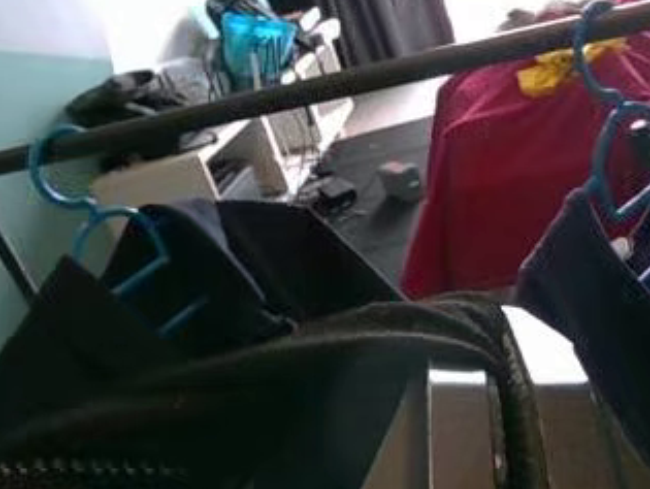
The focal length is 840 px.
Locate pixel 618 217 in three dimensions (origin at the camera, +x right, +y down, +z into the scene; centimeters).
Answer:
(16.5, -1.5, 46.0)

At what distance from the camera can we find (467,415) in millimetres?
83

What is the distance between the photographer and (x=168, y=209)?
574mm

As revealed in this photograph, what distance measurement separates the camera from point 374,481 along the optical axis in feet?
0.26

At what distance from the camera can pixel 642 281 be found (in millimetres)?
454

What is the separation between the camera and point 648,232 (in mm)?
473

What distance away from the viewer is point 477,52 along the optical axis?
51.2cm

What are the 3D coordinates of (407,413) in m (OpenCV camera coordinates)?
(0.008, 0.017, 0.083)

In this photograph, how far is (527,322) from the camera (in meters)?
0.10

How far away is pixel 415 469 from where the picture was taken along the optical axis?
3.05 inches

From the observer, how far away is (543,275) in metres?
0.43
